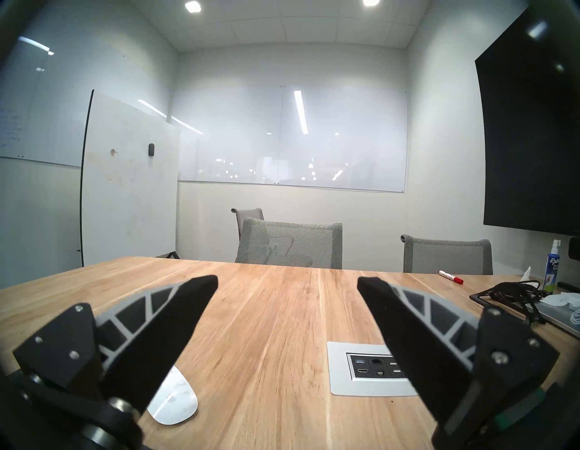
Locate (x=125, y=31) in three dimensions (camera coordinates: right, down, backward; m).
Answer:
(-1.692, -1.979, -1.753)

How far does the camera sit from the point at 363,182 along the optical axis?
8.321 feet

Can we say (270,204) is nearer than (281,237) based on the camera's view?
No

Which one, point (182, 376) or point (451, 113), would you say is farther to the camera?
point (451, 113)

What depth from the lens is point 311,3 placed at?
1.87m

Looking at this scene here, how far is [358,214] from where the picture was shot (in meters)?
2.56

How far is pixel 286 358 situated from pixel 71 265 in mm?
2278

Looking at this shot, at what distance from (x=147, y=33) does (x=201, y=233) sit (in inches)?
99.47

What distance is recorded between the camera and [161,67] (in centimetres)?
246.4

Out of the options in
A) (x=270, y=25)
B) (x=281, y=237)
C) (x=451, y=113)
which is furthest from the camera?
(x=270, y=25)

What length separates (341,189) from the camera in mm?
2568

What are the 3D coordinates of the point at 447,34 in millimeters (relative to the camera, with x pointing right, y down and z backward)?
(1339, -1544, -1395)

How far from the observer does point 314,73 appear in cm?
254.6

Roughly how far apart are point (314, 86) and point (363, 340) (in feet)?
9.38

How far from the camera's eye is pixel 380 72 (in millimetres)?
2445

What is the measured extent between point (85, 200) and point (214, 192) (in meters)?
1.45

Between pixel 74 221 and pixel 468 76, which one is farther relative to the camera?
pixel 74 221

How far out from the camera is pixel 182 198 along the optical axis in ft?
9.30

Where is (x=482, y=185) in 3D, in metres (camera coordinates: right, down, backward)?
(1.233, -0.218, -1.213)

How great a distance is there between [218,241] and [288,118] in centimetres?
176.1

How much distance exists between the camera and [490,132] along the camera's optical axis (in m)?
0.95

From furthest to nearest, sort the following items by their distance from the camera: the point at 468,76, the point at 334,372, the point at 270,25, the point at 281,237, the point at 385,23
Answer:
the point at 270,25
the point at 385,23
the point at 468,76
the point at 281,237
the point at 334,372

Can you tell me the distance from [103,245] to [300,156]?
86.65 inches
